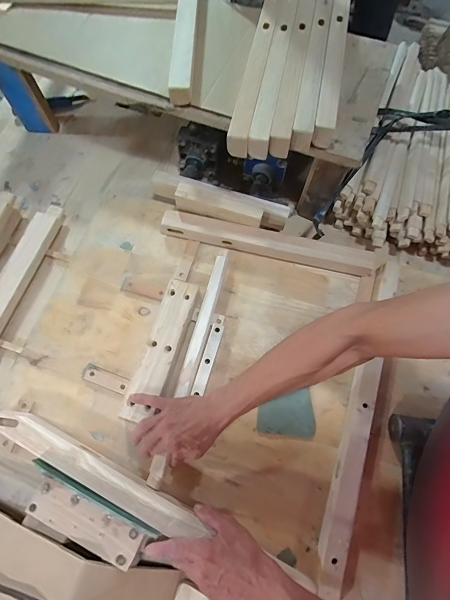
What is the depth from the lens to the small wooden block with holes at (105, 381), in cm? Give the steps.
Opposite edges: (83, 370), (127, 389)
Physical size across the line of sight: about 8.6 cm
Size in the image = sqrt((127 - 83)^2 + (389 - 370)^2) = 48 px
Focal length: about 320 px
Depth = focal length * physical size / size in the image = 320 * 8.6 / 48 = 57.3 cm
